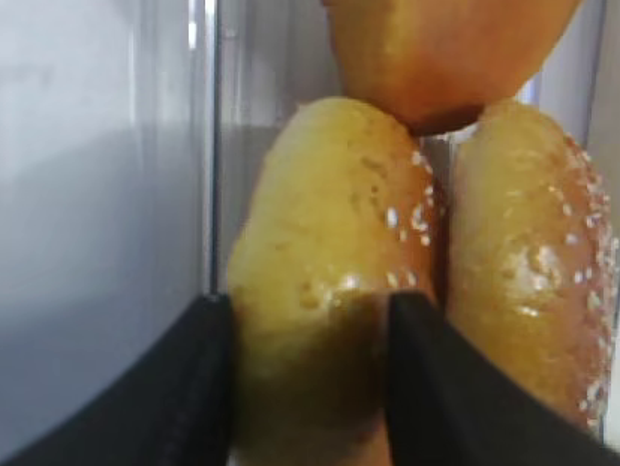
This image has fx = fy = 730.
How do the spot at pixel (532, 405) and the seeded bun seen at (322, 331) compare, which is closer to the camera? Answer in JSON. -> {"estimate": "spot at pixel (532, 405)"}
Depth of the spot at pixel (503, 164) from the viewer (mm)? Roughly is fine. Answer in JSON. -> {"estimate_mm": 147}
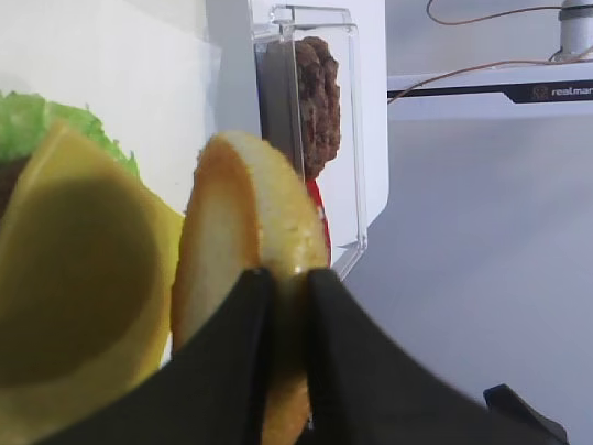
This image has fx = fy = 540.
How do the bun seen at (249, 213) and the cheese seen at (62, 296) compare, which is closer to the camera? Answer in JSON. -> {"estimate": "bun"}
Depth of the spot at pixel (94, 292) from the viewer (mm)? Roughly is fine. Answer in JSON. -> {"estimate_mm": 165}
